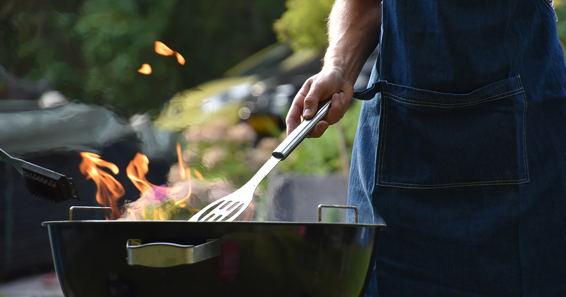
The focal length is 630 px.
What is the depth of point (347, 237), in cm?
100.8
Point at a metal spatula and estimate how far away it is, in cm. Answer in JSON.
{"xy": [248, 189], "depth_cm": 114.5}
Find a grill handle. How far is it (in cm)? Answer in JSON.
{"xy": [170, 252], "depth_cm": 93.6}
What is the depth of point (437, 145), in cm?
125.3
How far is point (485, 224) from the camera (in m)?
1.226
